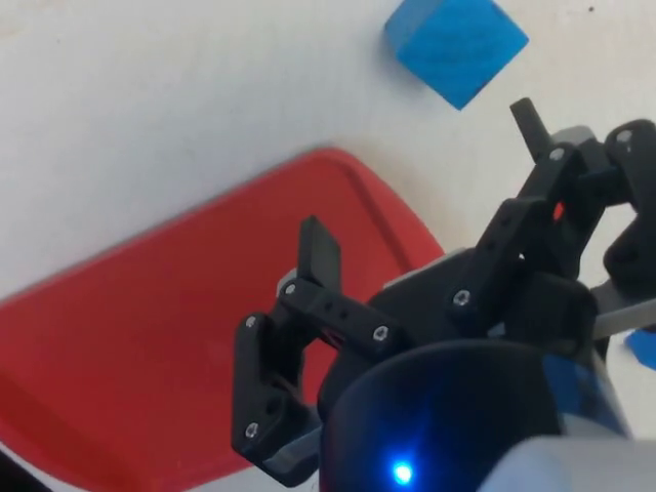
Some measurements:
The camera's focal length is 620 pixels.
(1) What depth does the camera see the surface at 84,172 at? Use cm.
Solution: 39.7 centimeters
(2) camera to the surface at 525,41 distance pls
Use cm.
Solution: 30.6 centimeters
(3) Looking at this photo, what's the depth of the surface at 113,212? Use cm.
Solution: 41.6 centimeters
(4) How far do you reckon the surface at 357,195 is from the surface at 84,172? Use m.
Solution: 0.175 meters
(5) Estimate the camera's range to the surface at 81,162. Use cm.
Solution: 39.2 centimeters
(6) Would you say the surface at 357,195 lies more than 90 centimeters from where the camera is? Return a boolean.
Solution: false
